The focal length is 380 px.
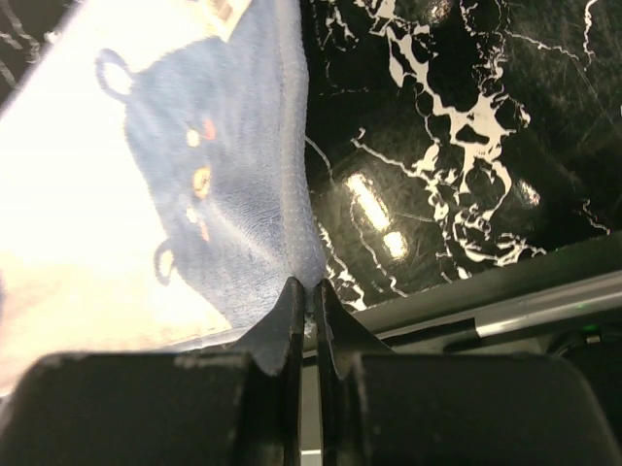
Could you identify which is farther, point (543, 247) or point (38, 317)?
point (38, 317)

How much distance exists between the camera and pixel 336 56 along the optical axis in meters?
0.212

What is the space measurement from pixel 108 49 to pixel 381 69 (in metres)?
0.183

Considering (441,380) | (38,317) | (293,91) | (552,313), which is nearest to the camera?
(441,380)

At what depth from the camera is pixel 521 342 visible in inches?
10.29

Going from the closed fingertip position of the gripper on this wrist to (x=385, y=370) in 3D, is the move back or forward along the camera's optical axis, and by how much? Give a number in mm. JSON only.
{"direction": "back", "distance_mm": 112}

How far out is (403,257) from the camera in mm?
268

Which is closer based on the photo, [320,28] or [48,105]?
[320,28]

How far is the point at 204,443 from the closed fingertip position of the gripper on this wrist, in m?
0.115

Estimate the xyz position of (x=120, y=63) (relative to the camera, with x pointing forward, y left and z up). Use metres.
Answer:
(0.253, 0.130, 0.117)

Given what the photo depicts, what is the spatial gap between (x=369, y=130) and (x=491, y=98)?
67 millimetres

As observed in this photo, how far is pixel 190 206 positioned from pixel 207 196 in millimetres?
20

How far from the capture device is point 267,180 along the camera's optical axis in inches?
9.84

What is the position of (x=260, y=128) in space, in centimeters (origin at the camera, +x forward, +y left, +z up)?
(23.9, 3.4, 6.8)

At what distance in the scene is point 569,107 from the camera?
7.48 inches

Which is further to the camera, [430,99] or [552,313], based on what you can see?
[552,313]

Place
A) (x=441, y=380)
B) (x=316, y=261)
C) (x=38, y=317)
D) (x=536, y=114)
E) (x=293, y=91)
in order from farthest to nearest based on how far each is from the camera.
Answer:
(x=38, y=317)
(x=293, y=91)
(x=536, y=114)
(x=316, y=261)
(x=441, y=380)

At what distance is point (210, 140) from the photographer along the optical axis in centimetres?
25.7

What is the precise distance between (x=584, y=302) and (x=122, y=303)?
382 mm

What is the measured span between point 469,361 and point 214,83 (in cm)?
24.3

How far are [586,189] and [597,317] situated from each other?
0.298 feet

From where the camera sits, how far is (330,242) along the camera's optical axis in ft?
0.920

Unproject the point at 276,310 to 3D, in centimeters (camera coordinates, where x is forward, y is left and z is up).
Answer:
(10.7, 1.1, -2.1)

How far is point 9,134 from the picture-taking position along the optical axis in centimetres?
32.0

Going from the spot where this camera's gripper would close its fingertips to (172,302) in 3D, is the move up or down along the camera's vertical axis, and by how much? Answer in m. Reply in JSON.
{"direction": "down", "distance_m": 0.040}

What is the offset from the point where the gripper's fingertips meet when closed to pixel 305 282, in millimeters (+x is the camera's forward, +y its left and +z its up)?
(-1, 2, 2)

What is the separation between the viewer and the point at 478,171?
0.220 meters
